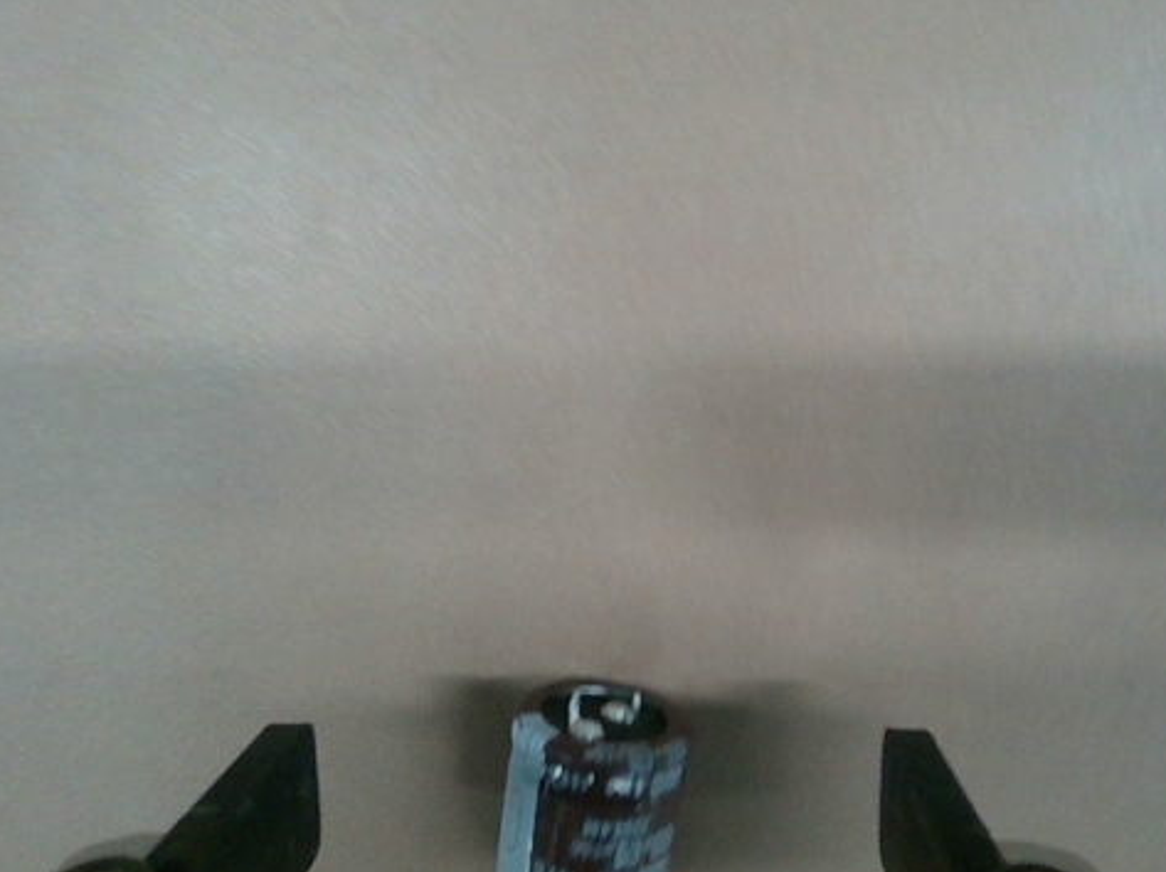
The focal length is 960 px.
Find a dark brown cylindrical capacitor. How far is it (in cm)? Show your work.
Location: (597, 754)
Endpoints: (500, 834), (669, 854)
Apparent size = sqrt((669 - 500)**2 + (854 - 834)**2) = 170 px
Physical size ~ 2.7 cm
Distance = focal length * physical size / apparent size = 960 * 2.7 / 170 = 15.2 cm
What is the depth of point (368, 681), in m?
0.178
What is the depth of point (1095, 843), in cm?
17.3
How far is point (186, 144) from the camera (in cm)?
16.8
